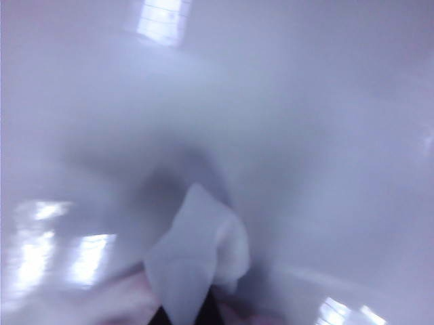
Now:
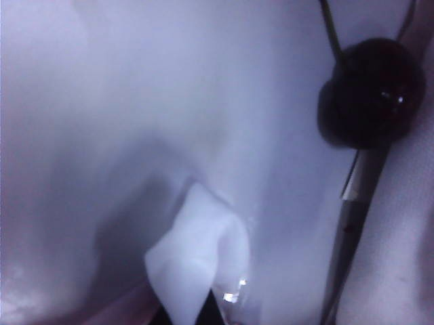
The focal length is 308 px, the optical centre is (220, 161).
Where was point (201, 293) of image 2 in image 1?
moved
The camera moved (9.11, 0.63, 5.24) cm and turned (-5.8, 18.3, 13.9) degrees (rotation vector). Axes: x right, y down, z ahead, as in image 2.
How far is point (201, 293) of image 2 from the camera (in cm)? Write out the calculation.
Same point in image 1: it moved, so can't triangulate
Estimated depth ≈ 8.9 cm
